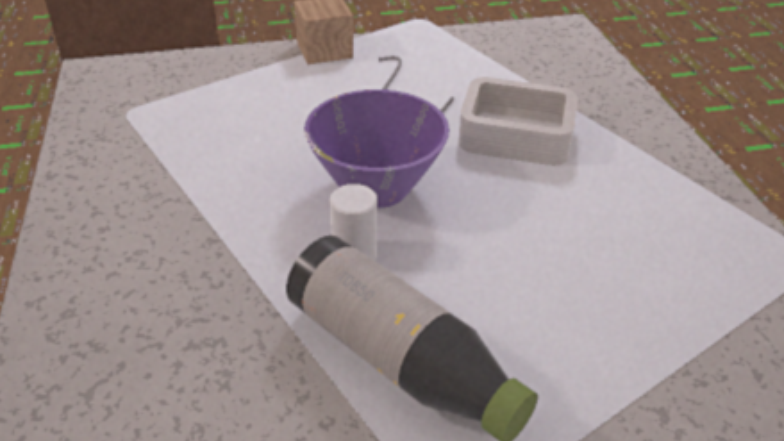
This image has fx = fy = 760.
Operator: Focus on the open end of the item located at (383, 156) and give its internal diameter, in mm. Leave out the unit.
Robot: 94
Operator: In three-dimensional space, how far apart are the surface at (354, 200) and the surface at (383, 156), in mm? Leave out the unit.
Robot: 109
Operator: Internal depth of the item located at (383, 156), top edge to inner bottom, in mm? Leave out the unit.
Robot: 46
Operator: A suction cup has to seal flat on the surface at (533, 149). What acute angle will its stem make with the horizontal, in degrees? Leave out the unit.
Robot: 0
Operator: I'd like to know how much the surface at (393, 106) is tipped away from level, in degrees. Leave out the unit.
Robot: 67
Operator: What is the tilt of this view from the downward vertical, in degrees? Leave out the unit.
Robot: 49
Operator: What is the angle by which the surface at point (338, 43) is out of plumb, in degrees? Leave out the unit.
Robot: 0
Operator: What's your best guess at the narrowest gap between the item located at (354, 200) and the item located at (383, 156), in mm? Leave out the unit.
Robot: 10
